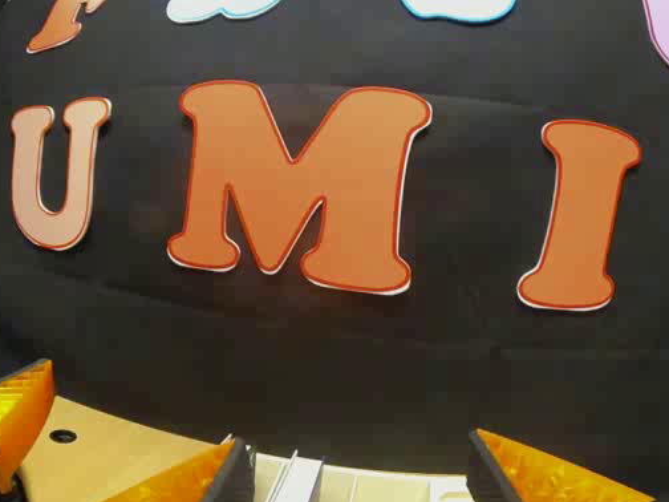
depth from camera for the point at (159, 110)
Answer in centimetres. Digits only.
60.0

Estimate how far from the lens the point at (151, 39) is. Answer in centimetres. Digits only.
60.2

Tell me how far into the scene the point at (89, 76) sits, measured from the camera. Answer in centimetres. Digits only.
62.0

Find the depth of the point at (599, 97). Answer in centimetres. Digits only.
50.9

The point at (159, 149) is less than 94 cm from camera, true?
Yes

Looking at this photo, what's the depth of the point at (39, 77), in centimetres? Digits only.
63.9

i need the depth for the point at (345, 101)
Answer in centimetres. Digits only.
55.3

